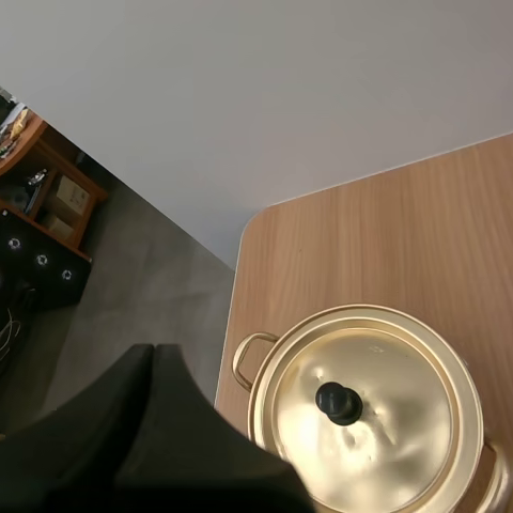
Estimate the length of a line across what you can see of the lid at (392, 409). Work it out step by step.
Real span ~ 17.5 cm
Opposite edges: (251, 409), (479, 409)
Span in pixels = 479 - 251 = 228 px
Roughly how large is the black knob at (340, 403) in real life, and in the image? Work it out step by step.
Real span ~ 3.2 cm
Opposite edges: (322, 385), (356, 419)
Span in pixels = sqrt((356 - 322)**2 + (419 - 385)**2) = 48 px
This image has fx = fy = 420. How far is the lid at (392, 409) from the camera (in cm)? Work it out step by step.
Depth = focal length * real span / span in pixels = 420 * 17.5 / 228 = 32.2 cm
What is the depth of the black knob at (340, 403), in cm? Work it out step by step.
Depth = focal length * real span / span in pixels = 420 * 3.2 / 48 = 28.0 cm
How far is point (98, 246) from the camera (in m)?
2.582
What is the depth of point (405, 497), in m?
0.266
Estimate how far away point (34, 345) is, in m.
2.468
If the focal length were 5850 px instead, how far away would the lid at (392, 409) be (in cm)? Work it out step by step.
Depth = focal length * real span / span in pixels = 5850 * 17.5 / 228 = 449.0 cm
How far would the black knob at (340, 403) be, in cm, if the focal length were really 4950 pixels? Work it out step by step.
Depth = focal length * real span / span in pixels = 4950 * 3.2 / 48 = 330.0 cm
